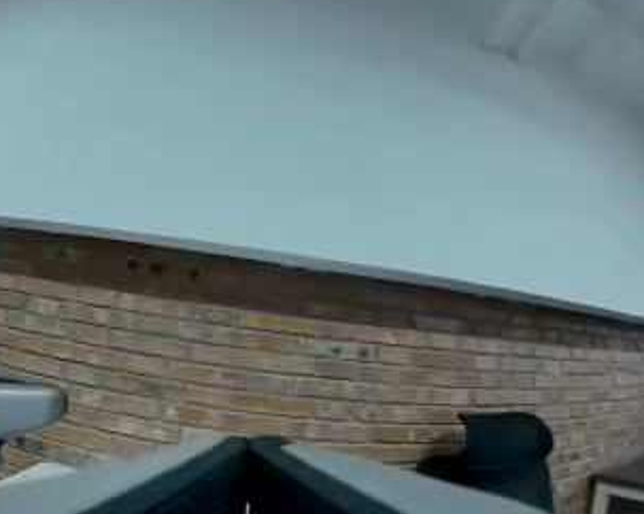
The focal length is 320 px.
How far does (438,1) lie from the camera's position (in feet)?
5.658

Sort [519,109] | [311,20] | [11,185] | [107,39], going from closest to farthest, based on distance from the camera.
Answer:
[11,185] < [107,39] < [311,20] < [519,109]

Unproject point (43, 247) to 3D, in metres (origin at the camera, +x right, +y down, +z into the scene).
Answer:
(-0.873, -0.043, 0.778)

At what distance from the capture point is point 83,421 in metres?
0.659

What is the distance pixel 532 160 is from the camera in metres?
1.358

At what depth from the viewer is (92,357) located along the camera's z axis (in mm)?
727

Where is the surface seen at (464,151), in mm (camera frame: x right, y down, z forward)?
(561, -407, 1224)

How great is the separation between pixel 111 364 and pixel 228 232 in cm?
50.5

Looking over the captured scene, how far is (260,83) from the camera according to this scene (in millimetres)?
1064

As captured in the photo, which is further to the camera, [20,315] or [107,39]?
[107,39]

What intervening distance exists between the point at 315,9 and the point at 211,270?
132.0cm

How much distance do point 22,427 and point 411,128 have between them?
1.314 metres

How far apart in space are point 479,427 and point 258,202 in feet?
2.927

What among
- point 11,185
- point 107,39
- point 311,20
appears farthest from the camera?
point 311,20

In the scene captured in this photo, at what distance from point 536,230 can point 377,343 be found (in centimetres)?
79.4

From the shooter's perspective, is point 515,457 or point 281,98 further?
point 281,98

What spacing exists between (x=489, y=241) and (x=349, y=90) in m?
0.740

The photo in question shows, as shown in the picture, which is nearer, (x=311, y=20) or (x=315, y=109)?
(x=315, y=109)

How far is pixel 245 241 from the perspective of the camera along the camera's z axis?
0.842 meters

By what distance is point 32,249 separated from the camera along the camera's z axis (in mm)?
765

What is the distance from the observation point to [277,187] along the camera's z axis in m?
0.928

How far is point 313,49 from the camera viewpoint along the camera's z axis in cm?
120.9

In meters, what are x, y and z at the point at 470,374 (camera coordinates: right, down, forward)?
(0.524, 0.395, 1.058)
